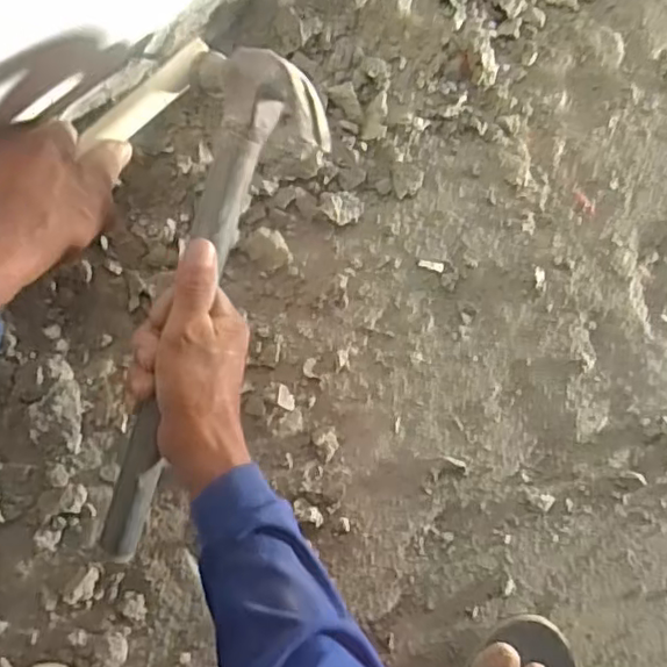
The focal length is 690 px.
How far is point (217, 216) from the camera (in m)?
0.42
